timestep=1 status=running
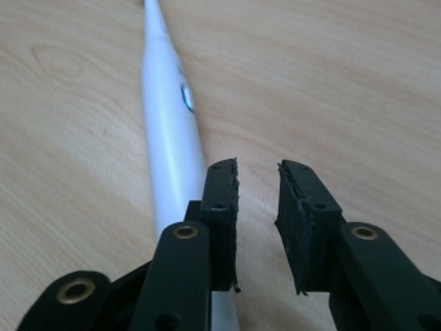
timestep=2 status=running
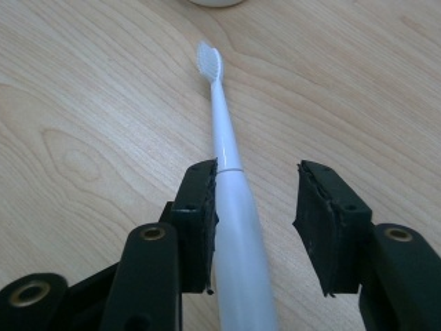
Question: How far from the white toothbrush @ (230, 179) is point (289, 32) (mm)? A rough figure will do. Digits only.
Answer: 119

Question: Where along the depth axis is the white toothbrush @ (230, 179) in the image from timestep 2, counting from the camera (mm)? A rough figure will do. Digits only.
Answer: 155

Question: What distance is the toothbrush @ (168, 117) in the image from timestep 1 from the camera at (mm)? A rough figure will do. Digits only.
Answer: 143

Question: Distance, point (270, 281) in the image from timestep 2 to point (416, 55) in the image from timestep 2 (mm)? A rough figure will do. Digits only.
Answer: 182

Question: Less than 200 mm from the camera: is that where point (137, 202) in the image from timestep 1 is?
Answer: Yes

